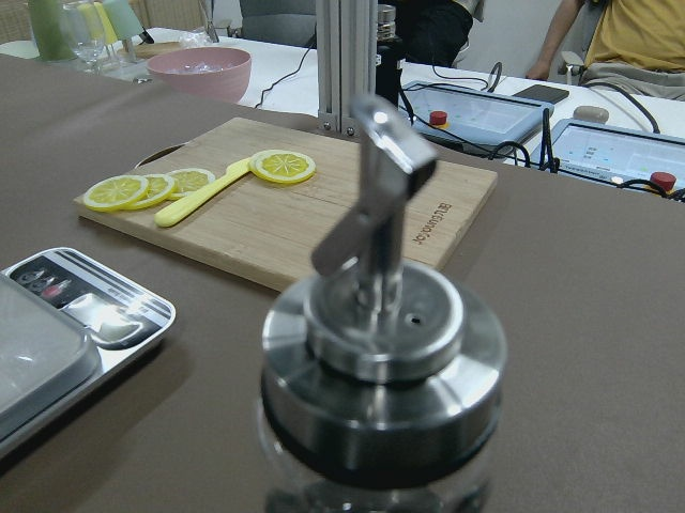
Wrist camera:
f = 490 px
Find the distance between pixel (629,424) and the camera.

10.7 in

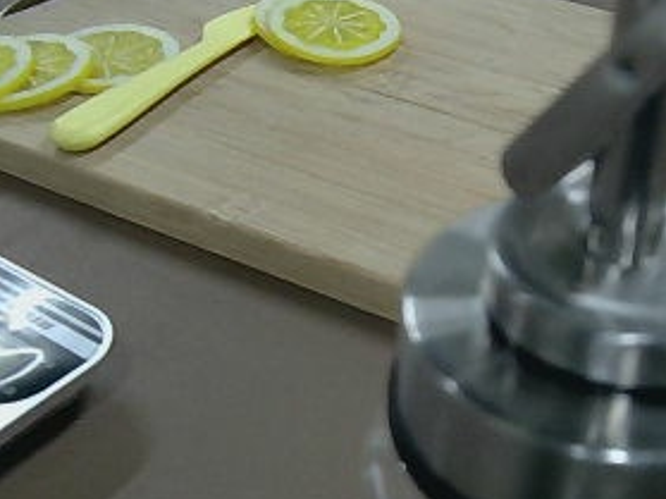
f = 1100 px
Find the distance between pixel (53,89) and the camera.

18.3 in

